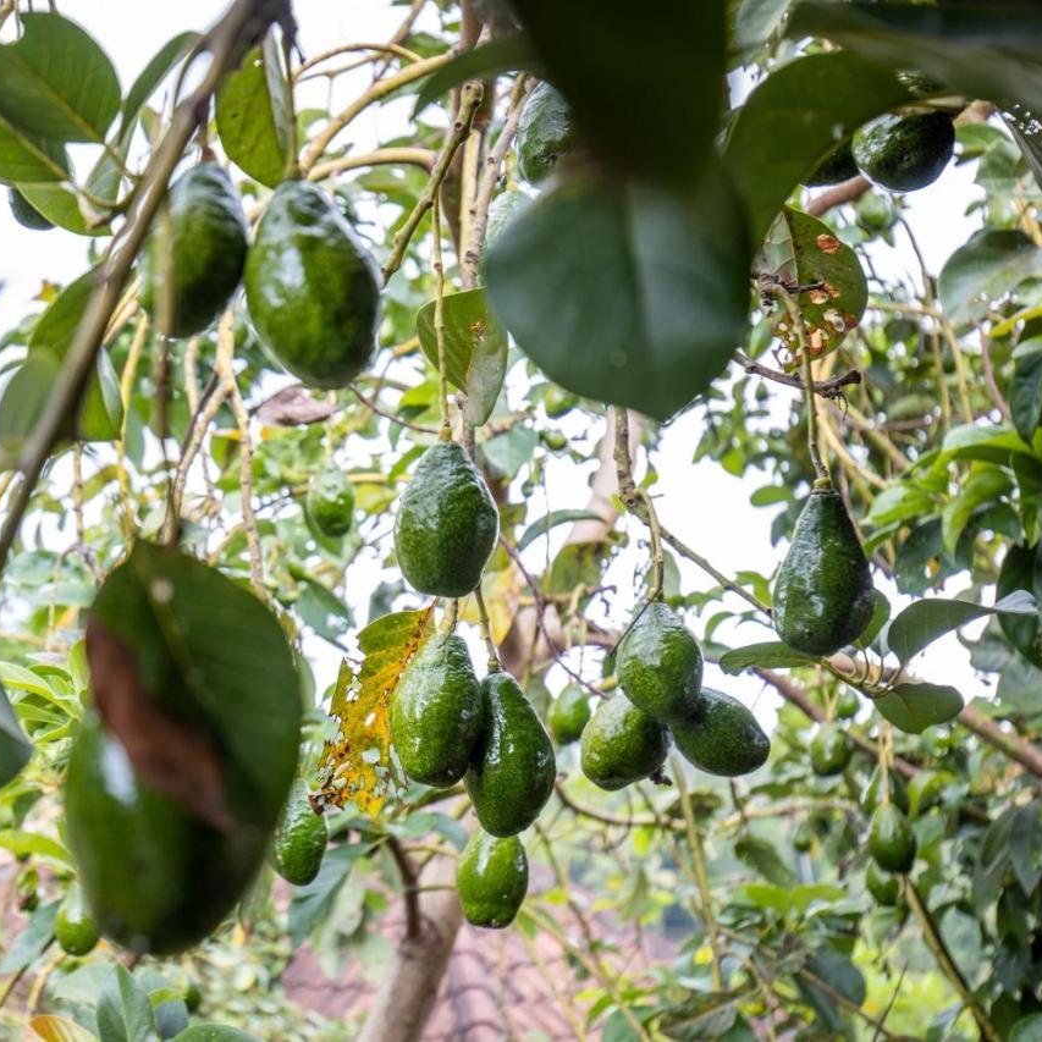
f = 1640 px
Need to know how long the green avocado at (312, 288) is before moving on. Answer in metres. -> approx. 0.096 metres
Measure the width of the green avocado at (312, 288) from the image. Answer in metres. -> approx. 0.062 metres
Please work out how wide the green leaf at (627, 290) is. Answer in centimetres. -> approx. 7.9 centimetres
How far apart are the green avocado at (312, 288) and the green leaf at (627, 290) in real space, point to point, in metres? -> approx. 0.188 metres
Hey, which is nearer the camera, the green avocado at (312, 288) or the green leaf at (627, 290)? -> the green leaf
